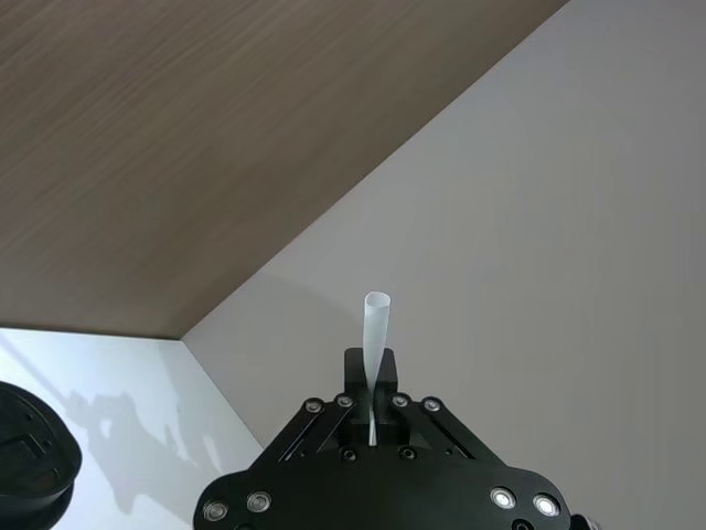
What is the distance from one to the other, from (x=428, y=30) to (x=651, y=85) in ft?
1.363

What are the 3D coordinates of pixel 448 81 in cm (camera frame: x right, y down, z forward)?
(15.5, -29.9, 69.5)

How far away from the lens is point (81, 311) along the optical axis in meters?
0.502

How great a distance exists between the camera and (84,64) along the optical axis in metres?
0.280

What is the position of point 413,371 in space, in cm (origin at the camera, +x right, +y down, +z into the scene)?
(9.9, 16.9, 70.3)

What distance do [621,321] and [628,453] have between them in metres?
0.188

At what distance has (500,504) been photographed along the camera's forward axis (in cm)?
10.3

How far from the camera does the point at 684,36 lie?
69.5cm

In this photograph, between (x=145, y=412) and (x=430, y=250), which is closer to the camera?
(x=145, y=412)

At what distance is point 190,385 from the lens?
0.682 meters

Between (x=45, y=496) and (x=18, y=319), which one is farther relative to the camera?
(x=18, y=319)

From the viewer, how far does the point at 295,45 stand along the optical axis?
40.3cm

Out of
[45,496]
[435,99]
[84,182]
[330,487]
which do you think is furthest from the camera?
[435,99]

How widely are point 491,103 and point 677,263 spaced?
1.265ft

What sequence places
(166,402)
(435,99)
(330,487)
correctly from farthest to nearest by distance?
1. (435,99)
2. (166,402)
3. (330,487)

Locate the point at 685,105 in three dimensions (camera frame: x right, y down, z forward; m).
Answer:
(0.526, -0.255, 0.677)

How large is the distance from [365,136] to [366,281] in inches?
9.40

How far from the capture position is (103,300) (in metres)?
0.516

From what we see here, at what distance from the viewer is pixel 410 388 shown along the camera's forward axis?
0.698 meters

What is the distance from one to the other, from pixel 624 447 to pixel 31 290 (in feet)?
2.527

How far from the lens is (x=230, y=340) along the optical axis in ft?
2.531

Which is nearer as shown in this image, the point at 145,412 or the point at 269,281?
the point at 145,412

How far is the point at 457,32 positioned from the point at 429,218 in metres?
0.280
